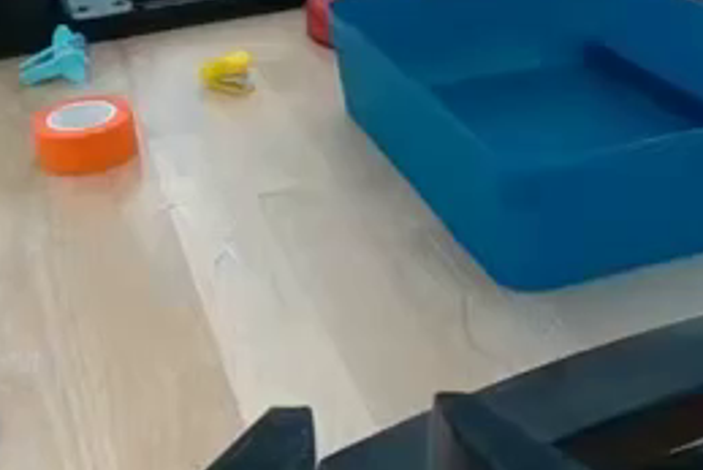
width of the orange tape, in cm? -> 5.8cm
Work out whether the yellow stapler at column 229, row 69 or the orange tape is the more distant one. -> the yellow stapler
How much distance separates the camera from the black stapler at column 644, row 406, in cm? -> 25.1cm
